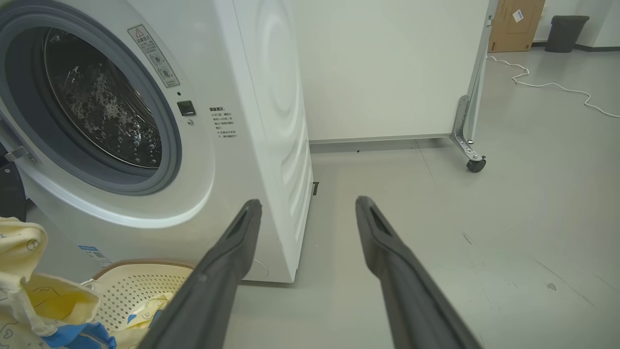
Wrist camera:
(1) Depth reading at the white panel at <387, 73>? Give it in centimetres. Number only.
Solution: 87.1
(2) What is the depth value of the surface at <453, 32>? Give it in centimetres. Number only.
Solution: 78.3
(3) Pick the farther one: the surface at <197, 109> or the surface at <553, 326>.
Solution: surface at <553, 326>
(4) Which is nearer in depth, the surface at <358, 125> or the surface at <302, 224>?
Solution: surface at <302, 224>
